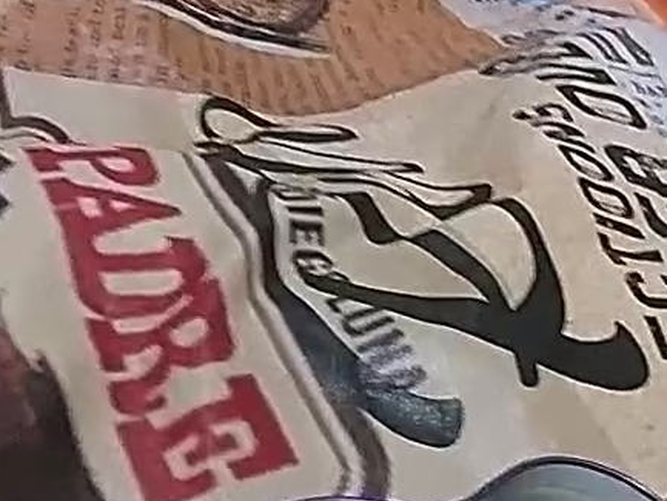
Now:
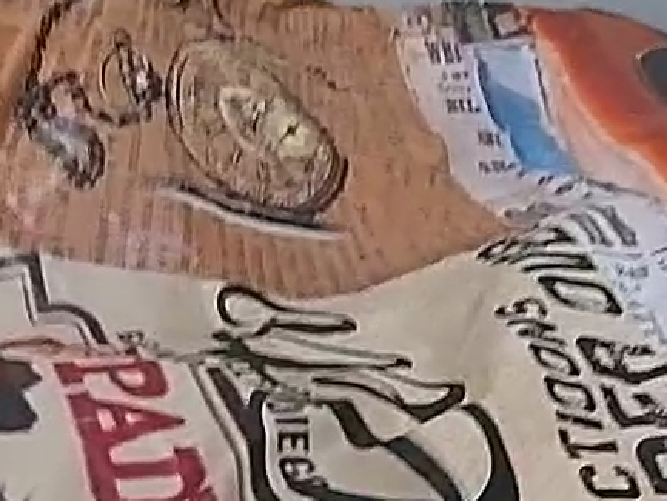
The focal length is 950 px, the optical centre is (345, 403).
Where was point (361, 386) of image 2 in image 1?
[374, 183]
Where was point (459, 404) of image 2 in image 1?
[490, 200]
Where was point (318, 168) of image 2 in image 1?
out of view
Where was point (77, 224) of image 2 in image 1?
[44, 35]
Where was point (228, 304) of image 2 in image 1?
[210, 118]
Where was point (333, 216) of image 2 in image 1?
[318, 36]
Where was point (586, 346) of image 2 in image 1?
[614, 153]
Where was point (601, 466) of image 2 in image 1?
[647, 274]
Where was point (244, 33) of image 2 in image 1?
out of view
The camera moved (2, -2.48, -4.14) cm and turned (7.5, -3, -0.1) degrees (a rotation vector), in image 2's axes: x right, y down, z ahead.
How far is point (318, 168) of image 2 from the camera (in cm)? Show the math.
In image 1: out of view, so can't triangulate
Depth: about 58.7 cm
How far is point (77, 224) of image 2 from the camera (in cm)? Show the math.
In image 1: (44, 35)
Lens distortion: too large to triangulate
Depth: about 46.9 cm
